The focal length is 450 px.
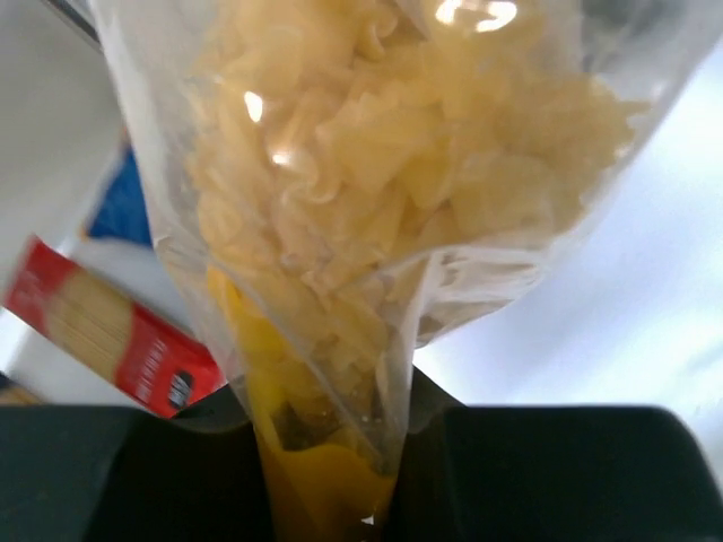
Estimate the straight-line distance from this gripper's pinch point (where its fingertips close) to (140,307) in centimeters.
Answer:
36.3

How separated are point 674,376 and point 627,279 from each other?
0.097m

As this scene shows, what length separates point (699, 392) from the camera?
397 millimetres

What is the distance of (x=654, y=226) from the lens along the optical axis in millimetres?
436

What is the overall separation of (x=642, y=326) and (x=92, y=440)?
0.471 meters

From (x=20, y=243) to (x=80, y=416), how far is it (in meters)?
0.597

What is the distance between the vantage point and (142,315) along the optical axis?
1.423 feet

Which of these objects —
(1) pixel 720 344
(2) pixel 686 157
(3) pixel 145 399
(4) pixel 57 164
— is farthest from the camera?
(4) pixel 57 164

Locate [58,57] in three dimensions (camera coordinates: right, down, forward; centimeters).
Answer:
(-30.4, -21.9, 44.0)

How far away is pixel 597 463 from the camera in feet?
0.166

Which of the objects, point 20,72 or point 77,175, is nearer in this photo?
point 20,72

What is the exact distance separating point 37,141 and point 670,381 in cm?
68.1

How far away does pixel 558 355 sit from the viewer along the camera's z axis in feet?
1.408

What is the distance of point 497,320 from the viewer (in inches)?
17.62

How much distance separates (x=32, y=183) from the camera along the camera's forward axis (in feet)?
1.624

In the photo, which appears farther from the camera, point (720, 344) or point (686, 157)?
point (686, 157)

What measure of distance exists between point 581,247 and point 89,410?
1.507 ft

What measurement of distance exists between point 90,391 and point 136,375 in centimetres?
7.6

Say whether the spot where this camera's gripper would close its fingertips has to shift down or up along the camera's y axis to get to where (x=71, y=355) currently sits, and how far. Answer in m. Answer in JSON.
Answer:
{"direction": "down", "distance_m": 0.064}

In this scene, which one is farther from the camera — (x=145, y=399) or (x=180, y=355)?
(x=180, y=355)

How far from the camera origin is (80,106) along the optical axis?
465 millimetres

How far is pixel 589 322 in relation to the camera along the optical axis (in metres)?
0.430

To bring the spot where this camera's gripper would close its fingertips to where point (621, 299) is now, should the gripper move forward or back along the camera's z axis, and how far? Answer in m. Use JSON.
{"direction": "forward", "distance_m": 0.279}

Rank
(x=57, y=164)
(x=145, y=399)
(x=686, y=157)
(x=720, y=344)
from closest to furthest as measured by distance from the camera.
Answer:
(x=145, y=399), (x=720, y=344), (x=686, y=157), (x=57, y=164)

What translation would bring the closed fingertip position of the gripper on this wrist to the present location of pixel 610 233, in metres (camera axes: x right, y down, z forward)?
(0.257, -0.059, 0.294)

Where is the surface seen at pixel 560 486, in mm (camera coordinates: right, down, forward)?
(25, 27, 55)

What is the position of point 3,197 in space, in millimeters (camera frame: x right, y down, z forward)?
(-405, -89, 497)
